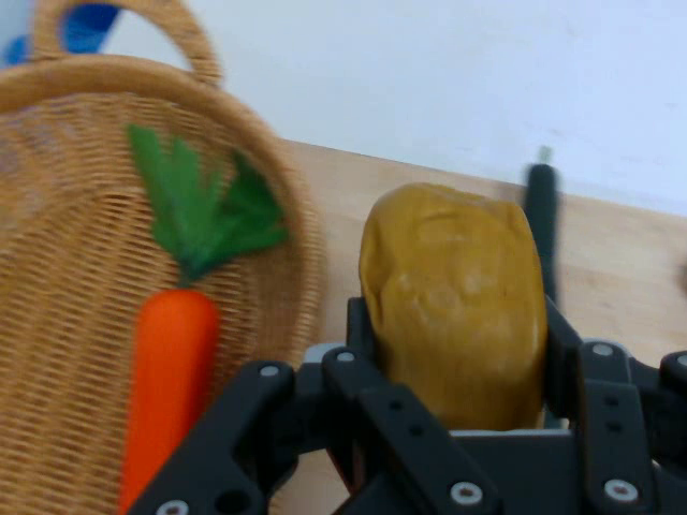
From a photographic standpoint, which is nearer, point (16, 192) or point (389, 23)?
point (16, 192)

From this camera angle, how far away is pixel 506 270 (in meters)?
0.168

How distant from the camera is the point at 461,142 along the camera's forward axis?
42.5 cm

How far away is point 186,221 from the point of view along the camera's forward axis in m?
0.366

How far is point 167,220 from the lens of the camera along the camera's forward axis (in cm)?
37.4

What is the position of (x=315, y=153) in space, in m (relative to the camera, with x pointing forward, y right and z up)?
(0.421, -0.019, 0.067)

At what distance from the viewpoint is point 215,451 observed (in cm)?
11.2

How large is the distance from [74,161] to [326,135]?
15.7 cm

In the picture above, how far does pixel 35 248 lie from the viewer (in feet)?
1.292

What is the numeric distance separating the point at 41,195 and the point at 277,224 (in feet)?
0.501

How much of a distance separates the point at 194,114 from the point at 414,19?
0.196m

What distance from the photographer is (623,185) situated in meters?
0.402

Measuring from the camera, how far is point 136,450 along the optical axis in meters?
0.298

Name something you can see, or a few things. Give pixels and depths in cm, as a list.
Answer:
- basket wall (64, 323): 37.3 cm
- carrot (166, 387): 30.7 cm

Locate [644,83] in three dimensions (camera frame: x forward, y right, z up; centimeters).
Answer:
(43.8, 20.0, 11.6)

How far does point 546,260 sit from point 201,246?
0.635 ft

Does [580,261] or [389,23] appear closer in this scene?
[580,261]

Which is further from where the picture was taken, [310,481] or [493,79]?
[493,79]
